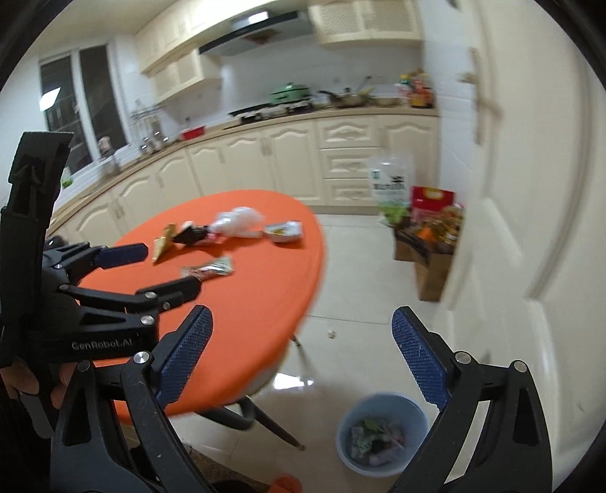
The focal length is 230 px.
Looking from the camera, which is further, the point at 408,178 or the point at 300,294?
the point at 408,178

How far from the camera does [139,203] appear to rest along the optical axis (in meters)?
1.432

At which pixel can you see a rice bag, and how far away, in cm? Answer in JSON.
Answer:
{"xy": [391, 186], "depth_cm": 140.4}

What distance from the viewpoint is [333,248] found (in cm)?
146.3

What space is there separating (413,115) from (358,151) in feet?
1.486

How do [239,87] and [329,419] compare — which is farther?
[239,87]

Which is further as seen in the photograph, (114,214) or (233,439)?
(114,214)

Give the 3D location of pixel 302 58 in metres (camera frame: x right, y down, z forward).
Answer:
(0.024, -1.592, 1.543)

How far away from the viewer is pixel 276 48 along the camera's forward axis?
152.6 cm

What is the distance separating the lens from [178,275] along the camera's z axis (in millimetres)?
340

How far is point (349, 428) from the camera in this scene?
55.7 centimetres

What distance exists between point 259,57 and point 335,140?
3.902 feet

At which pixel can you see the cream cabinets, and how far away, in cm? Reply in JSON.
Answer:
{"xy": [265, 163], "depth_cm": 170.8}

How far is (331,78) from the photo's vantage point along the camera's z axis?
5.226 ft

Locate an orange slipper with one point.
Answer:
(284,485)

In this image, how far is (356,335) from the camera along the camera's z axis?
3.115 ft

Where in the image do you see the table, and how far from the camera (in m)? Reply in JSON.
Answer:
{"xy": [256, 303], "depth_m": 0.271}

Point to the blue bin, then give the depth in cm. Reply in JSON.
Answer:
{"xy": [381, 435], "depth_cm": 53.0}

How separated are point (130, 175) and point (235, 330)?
169.2cm

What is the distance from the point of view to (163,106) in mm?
1946

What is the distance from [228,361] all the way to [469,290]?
0.614 meters

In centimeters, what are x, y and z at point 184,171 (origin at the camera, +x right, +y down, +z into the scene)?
(-102.0, -64.9, 181.3)
